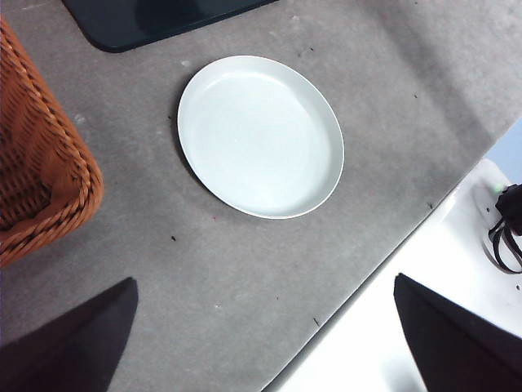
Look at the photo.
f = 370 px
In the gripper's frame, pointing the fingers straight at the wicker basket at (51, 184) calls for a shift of 17.0 cm to the left and 2.2 cm down.
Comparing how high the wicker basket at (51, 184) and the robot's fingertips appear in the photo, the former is higher.
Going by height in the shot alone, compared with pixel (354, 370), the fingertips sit higher.
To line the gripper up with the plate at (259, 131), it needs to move 0.9 cm to the left.
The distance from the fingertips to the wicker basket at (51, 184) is 24.3 cm.
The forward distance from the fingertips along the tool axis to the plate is 29.8 cm.
